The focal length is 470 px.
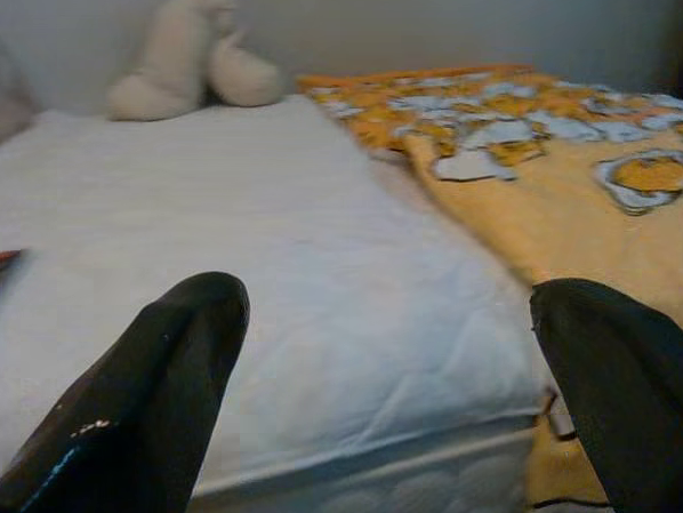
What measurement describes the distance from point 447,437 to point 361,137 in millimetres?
661

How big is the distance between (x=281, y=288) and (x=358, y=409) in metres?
0.160

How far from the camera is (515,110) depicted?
1.083m

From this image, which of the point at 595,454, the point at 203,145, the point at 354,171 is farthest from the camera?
the point at 203,145

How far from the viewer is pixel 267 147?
3.115 ft

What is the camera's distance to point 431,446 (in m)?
0.424

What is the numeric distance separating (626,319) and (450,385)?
14.58 inches

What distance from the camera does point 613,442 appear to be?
0.247ft

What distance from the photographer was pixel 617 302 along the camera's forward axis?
0.266 ft

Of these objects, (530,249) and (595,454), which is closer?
(595,454)

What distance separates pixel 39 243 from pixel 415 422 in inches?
20.89

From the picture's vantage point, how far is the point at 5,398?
0.398 meters

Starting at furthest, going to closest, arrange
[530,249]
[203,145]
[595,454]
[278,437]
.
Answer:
[203,145] → [530,249] → [278,437] → [595,454]

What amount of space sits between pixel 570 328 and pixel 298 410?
13.42 inches

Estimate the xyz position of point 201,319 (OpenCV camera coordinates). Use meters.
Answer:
(-0.023, 0.010, 0.078)

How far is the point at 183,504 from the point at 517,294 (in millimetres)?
461

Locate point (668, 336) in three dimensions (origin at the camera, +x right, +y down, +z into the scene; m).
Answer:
(0.050, 0.012, 0.071)

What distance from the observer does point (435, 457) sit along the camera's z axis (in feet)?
1.406

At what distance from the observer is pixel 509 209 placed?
0.550 metres

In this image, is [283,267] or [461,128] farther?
[461,128]

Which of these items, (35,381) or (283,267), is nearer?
(35,381)

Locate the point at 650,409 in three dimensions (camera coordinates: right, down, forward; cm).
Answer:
(4.4, 2.2, 6.6)

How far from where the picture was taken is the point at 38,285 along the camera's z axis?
53.2cm
